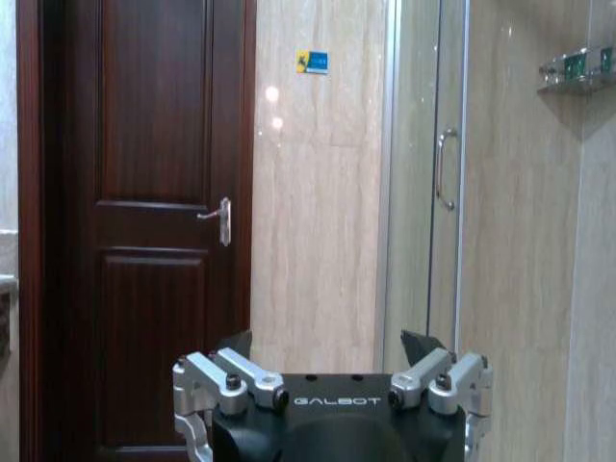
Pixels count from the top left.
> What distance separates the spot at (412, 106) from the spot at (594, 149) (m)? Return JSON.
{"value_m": 0.80}
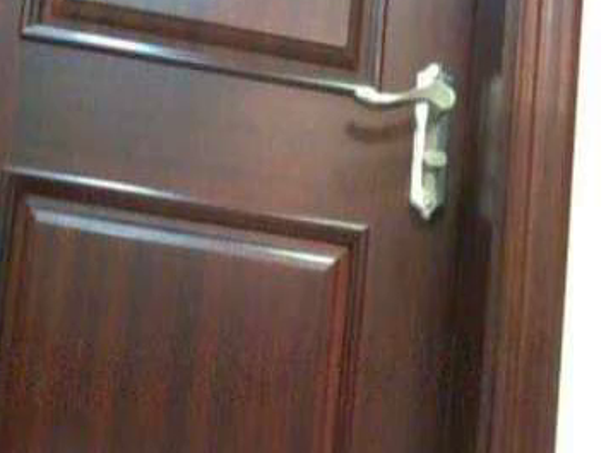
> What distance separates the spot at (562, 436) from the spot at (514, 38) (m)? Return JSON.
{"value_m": 0.32}
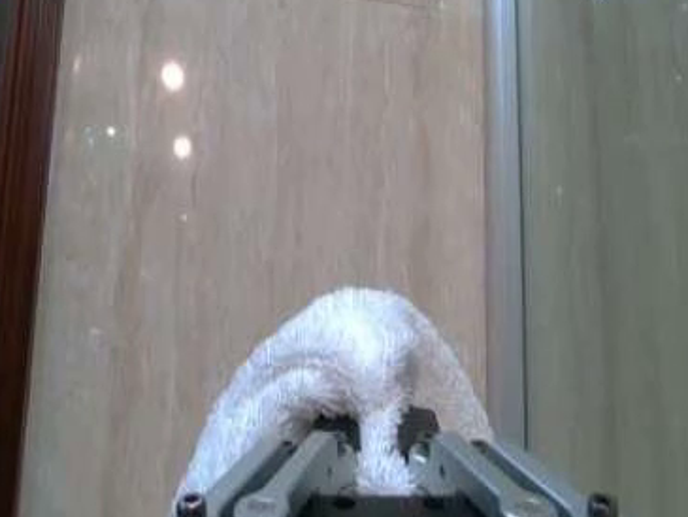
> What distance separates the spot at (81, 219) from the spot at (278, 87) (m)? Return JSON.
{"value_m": 0.24}
